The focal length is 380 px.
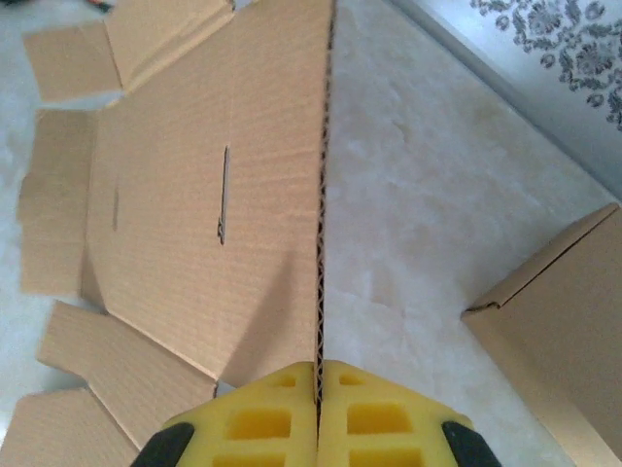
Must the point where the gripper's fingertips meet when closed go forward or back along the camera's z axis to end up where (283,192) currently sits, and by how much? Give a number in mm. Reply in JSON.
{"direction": "forward", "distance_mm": 30}

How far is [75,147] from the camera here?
298 mm

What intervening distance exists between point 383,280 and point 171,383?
7.97 inches

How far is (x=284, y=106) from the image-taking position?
0.125 m

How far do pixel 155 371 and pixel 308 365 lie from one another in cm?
13.8

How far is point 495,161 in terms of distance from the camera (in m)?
0.384

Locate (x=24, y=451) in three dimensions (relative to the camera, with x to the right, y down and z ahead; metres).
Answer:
(-0.185, 0.138, 0.245)

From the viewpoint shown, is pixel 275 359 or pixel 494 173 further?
pixel 494 173

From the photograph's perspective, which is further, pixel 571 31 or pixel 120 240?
pixel 571 31

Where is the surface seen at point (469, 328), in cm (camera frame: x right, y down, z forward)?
(13.6, 7.7, 32.6)

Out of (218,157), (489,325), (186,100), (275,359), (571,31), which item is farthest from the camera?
(571,31)

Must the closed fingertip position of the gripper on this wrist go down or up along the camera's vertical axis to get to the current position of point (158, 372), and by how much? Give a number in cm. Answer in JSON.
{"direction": "down", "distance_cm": 3.2}

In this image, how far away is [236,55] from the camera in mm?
151

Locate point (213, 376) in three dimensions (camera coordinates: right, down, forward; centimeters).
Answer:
(-4.0, 5.6, 15.4)

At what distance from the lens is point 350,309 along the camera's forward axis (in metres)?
0.321

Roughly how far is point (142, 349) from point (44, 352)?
0.406ft

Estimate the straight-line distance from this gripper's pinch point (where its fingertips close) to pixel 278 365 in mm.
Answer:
29

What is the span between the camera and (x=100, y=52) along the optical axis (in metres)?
0.251

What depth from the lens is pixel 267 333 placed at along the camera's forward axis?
0.126 meters

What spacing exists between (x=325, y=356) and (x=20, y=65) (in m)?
0.388

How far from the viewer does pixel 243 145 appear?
0.144 meters

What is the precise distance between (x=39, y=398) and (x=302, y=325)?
25.1 cm

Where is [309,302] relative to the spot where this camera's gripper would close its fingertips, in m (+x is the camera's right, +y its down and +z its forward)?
(-0.001, -0.017, 0.017)

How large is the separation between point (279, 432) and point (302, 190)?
0.225 feet

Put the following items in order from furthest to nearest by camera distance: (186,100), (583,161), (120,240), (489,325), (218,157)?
(583,161), (489,325), (120,240), (186,100), (218,157)

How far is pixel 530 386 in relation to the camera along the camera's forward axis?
297 mm

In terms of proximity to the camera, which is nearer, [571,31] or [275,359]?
[275,359]
